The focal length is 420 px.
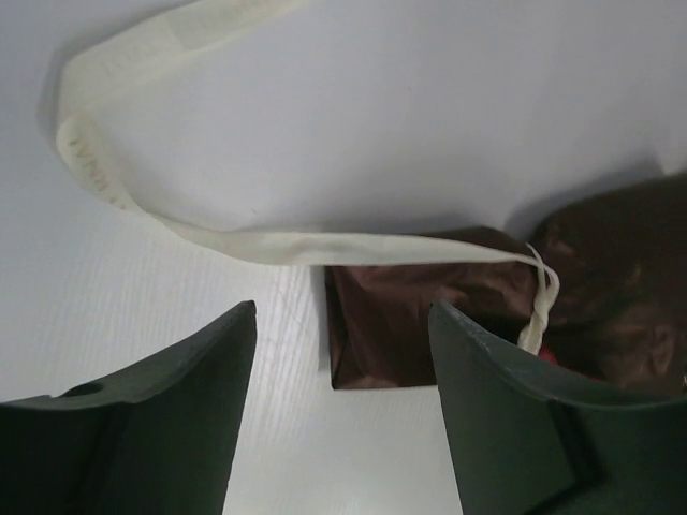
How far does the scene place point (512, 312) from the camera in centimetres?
35.0

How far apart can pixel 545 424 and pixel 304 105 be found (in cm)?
26.2

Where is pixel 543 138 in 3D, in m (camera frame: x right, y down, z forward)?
(0.183, -0.114, 0.389)

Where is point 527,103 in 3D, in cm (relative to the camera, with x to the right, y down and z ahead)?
(16.1, -14.1, 37.2)

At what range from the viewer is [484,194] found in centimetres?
36.7

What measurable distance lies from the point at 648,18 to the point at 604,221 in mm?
226

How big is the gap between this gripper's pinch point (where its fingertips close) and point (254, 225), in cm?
15.1

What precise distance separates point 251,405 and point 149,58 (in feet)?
0.765

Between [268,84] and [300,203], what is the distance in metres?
0.080

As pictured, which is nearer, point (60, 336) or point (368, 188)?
point (60, 336)

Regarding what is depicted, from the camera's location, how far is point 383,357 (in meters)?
0.315

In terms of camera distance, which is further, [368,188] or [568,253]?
[568,253]

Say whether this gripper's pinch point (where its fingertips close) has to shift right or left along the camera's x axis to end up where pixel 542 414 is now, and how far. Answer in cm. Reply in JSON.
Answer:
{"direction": "right", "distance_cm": 3.2}

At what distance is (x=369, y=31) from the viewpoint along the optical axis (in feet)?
0.970

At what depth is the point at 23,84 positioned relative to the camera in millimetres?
215

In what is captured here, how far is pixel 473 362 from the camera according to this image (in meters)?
0.097

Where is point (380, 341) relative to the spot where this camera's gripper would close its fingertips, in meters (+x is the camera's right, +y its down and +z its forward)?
(0.026, 0.042, 0.159)

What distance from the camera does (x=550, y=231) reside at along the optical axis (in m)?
0.368

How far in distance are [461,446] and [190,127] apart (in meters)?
0.231

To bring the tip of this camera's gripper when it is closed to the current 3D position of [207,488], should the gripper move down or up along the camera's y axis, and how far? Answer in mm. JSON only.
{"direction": "down", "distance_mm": 36}

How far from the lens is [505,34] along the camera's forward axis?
0.349 metres

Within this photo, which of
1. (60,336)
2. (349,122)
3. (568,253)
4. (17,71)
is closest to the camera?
(17,71)

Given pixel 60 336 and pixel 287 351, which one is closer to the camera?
pixel 60 336

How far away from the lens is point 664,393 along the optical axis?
1.438ft

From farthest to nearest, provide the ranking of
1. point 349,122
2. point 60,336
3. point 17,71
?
point 349,122
point 60,336
point 17,71

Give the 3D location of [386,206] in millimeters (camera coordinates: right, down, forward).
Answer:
(31, -42, 325)

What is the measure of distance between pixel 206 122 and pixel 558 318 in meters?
0.323
